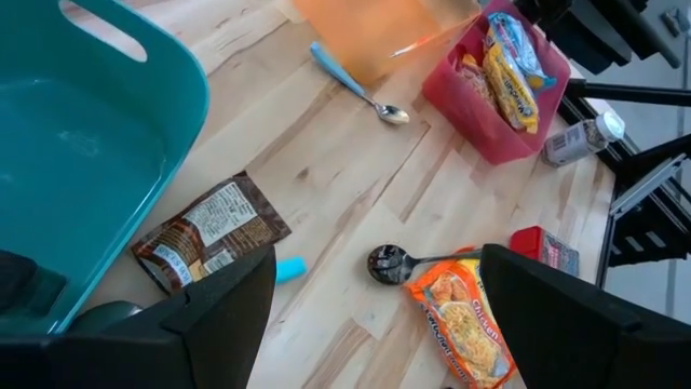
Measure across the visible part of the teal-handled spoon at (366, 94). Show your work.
Physical size ≈ 14.9 cm
Edge pixels: (309, 49), (403, 123)
Apparent size = √((403 - 309)² + (123 - 49)²) = 120 px
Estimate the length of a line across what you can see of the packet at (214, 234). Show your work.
Physical size ≈ 12.2 cm
Edge pixels: (151, 277), (266, 200)
Apparent size = √((266 - 151)² + (277 - 200)²) = 138 px
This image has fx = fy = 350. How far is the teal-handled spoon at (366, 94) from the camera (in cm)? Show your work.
Depth = focal length · physical size / apparent size = 350 · 14.9 / 120 = 43.5 cm
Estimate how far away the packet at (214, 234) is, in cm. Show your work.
Depth = focal length · physical size / apparent size = 350 · 12.2 / 138 = 30.9 cm
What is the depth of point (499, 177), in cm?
52.4
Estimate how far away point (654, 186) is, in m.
0.62
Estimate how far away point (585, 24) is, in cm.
147.3
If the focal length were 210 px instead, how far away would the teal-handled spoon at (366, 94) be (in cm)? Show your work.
Depth = focal length · physical size / apparent size = 210 · 14.9 / 120 = 26.1 cm
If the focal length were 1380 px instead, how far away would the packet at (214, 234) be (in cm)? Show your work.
Depth = focal length · physical size / apparent size = 1380 · 12.2 / 138 = 122.0 cm
